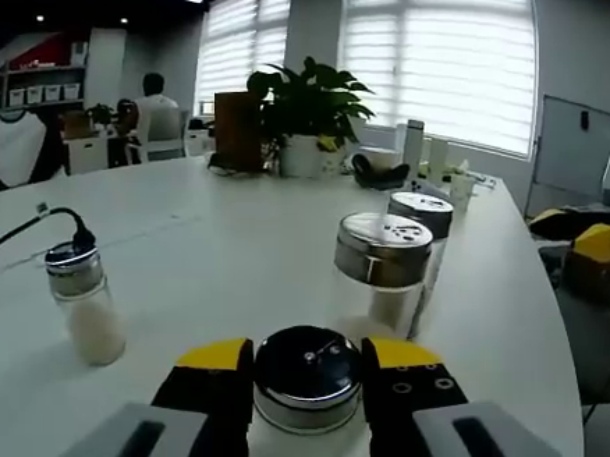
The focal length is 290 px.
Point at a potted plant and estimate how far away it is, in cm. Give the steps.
Pixel: (311, 106)
Endpoints: (262, 130), (359, 99)
Apparent span = sqrt((359 - 262)**2 + (130 - 99)**2) = 102 px
Real span ~ 29.6 cm
Distance = focal length * real span / apparent span = 290 * 29.6 / 102 = 84.2 cm
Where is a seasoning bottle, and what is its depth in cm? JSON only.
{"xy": [429, 211], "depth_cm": 20.1}
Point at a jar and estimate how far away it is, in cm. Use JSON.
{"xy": [382, 250], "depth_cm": 13.6}
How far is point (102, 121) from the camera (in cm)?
228.0
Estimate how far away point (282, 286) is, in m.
0.306
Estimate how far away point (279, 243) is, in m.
0.412
